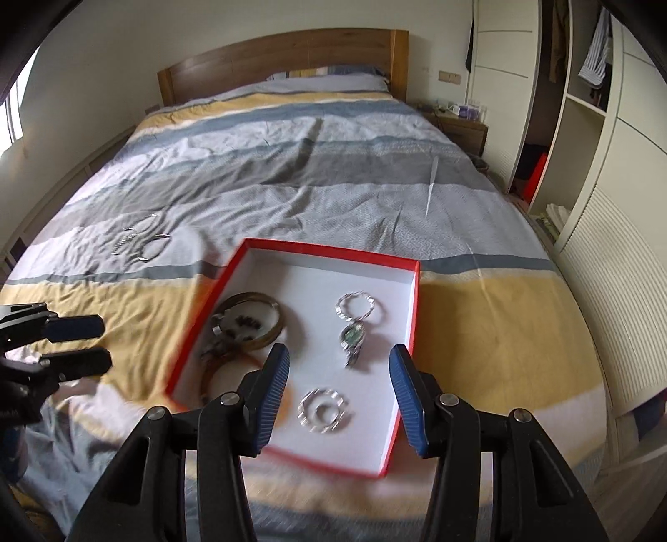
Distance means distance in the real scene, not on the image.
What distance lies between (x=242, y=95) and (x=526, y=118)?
1.56 m

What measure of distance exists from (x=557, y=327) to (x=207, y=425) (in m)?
0.34

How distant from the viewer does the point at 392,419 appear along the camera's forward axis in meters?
0.20

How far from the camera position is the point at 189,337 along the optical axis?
8.60 inches

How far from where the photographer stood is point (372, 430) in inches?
7.59

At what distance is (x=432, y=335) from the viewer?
23.6 centimetres

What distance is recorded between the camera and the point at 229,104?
1.10 meters

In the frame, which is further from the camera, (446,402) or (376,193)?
(376,193)

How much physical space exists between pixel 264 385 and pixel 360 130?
741 millimetres

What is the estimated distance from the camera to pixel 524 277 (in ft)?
0.88

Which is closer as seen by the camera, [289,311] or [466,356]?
[466,356]

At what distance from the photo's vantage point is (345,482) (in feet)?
0.52

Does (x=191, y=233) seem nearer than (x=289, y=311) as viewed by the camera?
No

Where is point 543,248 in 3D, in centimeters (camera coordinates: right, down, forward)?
(32.5, -5.7, 31.1)

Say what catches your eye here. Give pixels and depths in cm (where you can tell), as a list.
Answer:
- bedside table [459, 121]: 124.7 cm
- small watch [353, 340]: 23.0 cm
- twisted silver hoop [355, 305]
- wooden headboard [284, 54]
- striped bedspread [334, 175]: 44.4 cm
- red box [412, 300]

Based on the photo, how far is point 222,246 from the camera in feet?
1.11

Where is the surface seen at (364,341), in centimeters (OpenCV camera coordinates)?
(2.5, 5.5, 24.3)

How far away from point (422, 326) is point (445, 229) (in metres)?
0.16
